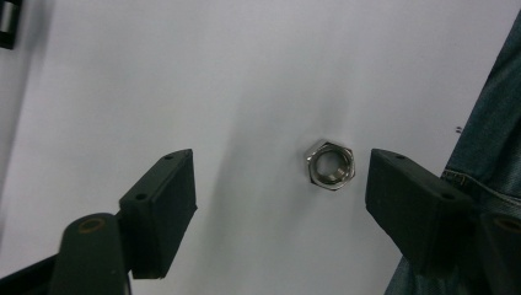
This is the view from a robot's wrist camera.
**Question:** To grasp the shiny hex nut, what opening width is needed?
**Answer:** 2.2 centimetres wide.

